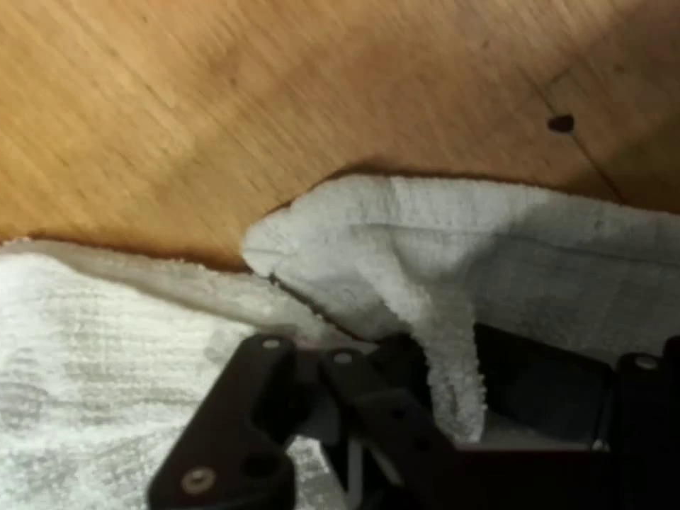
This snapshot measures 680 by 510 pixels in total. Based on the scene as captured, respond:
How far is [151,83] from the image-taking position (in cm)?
14.9

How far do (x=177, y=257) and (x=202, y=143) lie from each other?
0.038 metres

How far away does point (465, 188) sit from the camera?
14.1 centimetres

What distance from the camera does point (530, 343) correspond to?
12.7 centimetres

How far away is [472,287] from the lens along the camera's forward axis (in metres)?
0.147

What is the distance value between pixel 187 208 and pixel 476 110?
0.089 meters

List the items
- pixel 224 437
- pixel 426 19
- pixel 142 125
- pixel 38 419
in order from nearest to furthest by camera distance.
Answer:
pixel 224 437 < pixel 426 19 < pixel 142 125 < pixel 38 419

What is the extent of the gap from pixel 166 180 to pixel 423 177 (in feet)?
0.253

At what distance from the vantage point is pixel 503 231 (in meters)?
0.142

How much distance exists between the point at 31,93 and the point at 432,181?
12.0 centimetres

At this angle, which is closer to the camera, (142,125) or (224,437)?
(224,437)

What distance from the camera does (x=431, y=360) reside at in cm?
12.4

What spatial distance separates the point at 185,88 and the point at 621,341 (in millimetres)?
141

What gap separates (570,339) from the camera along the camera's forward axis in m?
0.145

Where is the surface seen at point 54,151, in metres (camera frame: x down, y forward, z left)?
(-0.031, 0.161, 0.087)

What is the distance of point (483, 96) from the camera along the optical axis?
0.445 feet

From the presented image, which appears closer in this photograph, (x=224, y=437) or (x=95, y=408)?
(x=224, y=437)

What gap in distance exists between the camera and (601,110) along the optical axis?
0.132m

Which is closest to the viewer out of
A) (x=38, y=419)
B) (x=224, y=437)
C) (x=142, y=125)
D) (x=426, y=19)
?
(x=224, y=437)

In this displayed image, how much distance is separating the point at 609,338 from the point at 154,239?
139 millimetres

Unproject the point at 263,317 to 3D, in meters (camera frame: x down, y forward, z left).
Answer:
(0.019, 0.157, 0.023)

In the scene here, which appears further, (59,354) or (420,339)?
(59,354)

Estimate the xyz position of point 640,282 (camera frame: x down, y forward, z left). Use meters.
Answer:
(0.008, 0.139, -0.082)
